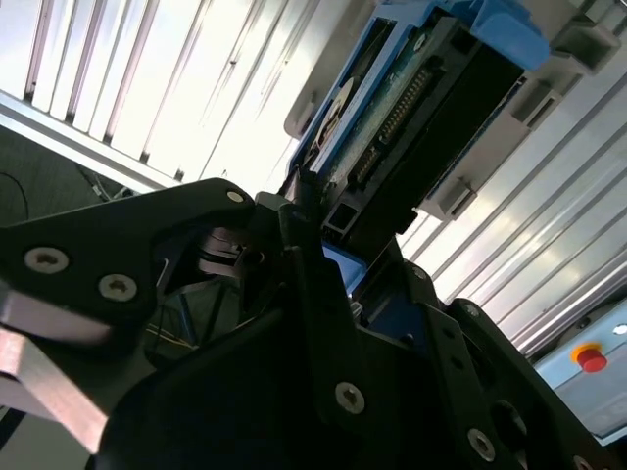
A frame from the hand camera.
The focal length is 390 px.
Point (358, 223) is 28.1 cm above the work surface.
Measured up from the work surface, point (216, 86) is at 0.0 cm.
